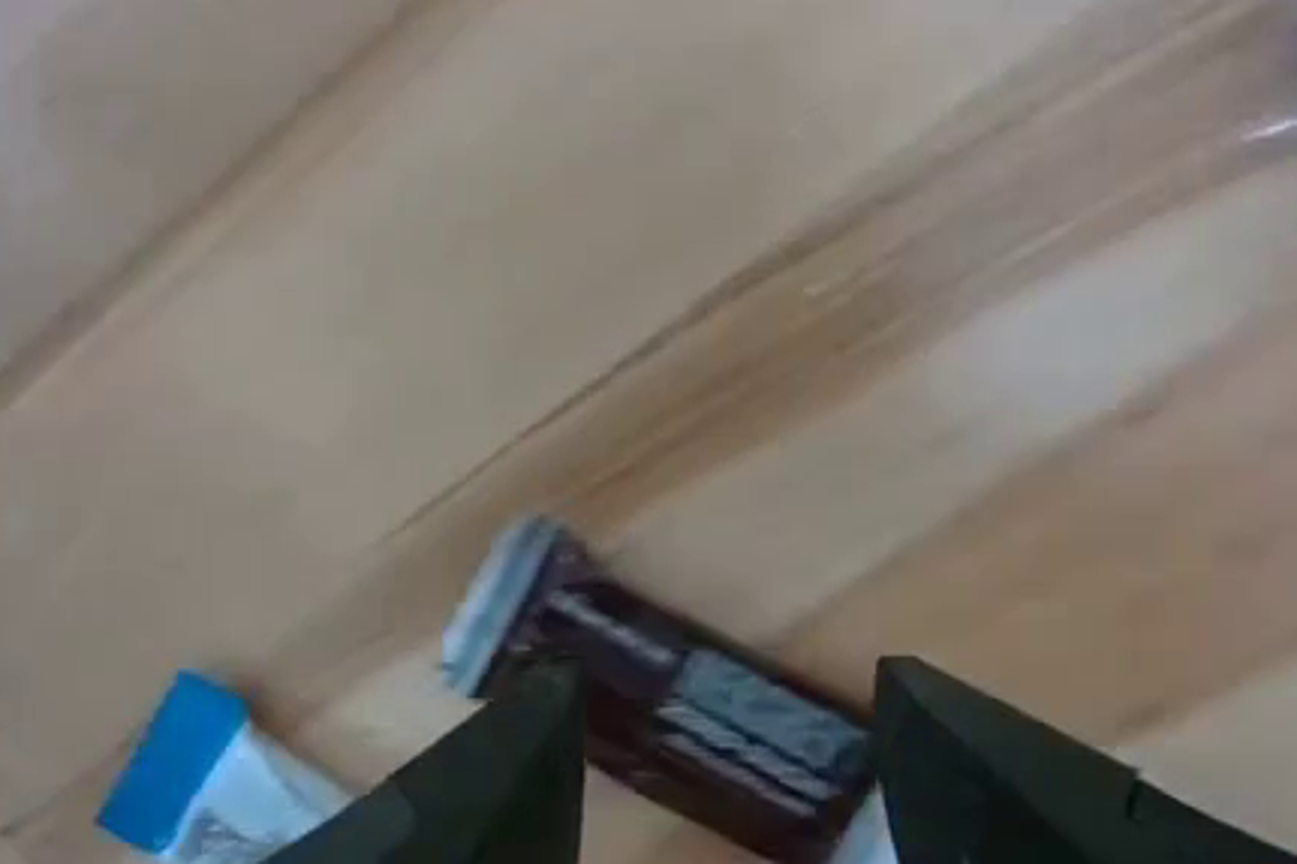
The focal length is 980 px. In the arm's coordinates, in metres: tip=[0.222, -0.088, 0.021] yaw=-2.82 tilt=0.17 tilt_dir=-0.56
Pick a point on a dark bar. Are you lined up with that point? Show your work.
Dark bar: at (681, 727)
Spot straight below the gripper: (739, 611)
Error right in the picture ≈ -0.009 m
Error up in the picture ≈ -0.016 m
Picture right, in the arm's axes = (cos(yaw), sin(yaw)) = (cos(-2.82), sin(-2.82)) = (-0.949, -0.316)
Picture up, in the arm's axes = (-sin(yaw), cos(yaw)) = (0.316, -0.949)
Move = error right * picture right + error up * picture up = -0.009 * (-0.949, -0.316) + (-0.016) * (0.316, -0.949) = (0.003, 0.018) m
Target = tip + move = (0.222, -0.088) + (0.003, 0.018) = (0.225, -0.070) m
Distance to move = sqrt(0.003^2 + 0.018^2) = 0.018 m
Lined up (within 0.02 m)? 0.018 < 0.02, so yes
